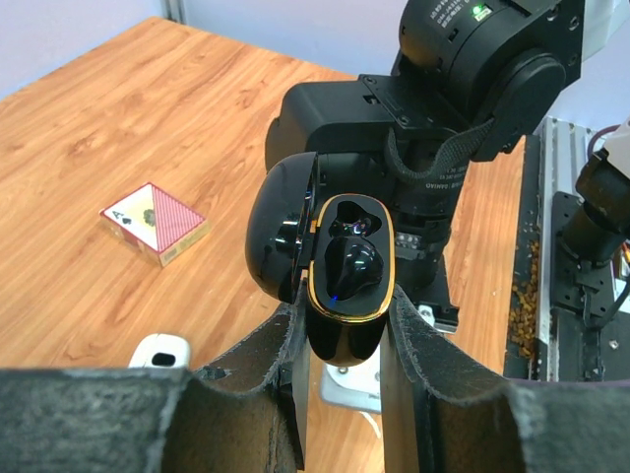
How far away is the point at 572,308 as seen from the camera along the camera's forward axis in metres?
0.446

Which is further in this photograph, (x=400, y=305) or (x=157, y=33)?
(x=157, y=33)

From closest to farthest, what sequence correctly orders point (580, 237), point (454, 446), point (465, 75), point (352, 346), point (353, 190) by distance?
1. point (454, 446)
2. point (352, 346)
3. point (465, 75)
4. point (353, 190)
5. point (580, 237)

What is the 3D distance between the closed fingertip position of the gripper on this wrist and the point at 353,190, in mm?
82

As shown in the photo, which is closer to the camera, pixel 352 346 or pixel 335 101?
pixel 352 346

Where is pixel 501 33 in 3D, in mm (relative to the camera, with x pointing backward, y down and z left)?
(-178, -88, -81)

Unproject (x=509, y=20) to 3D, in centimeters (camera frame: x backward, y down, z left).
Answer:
(-17.8, -9.4, -8.5)

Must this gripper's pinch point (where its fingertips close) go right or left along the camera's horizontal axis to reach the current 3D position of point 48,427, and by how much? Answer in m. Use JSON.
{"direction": "left", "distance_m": 0.032}

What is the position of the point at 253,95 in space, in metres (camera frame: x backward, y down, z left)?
(-0.673, -0.219, 0.094)

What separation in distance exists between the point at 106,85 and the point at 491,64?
630 millimetres

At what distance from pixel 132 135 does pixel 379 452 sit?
492mm

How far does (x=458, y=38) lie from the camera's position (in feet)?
0.629

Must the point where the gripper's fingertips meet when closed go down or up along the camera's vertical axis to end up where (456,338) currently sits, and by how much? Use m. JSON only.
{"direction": "down", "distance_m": 0.084}

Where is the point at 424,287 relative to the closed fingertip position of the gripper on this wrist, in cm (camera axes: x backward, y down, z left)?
(-13.3, 1.5, -6.2)

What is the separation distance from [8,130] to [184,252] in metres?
0.312

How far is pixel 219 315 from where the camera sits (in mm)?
419

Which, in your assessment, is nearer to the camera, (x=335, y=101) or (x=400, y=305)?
(x=400, y=305)

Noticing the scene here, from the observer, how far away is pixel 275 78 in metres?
0.711

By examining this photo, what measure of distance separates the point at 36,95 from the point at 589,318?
76.5cm

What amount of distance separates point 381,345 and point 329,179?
10.4 centimetres

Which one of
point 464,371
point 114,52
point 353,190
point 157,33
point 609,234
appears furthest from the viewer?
point 157,33

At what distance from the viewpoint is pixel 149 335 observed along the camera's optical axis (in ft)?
1.237

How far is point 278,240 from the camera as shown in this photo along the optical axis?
0.101m

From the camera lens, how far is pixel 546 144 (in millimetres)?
657

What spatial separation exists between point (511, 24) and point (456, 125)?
0.050 m

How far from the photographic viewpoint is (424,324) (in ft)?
0.343

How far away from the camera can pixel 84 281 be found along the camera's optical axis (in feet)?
1.428
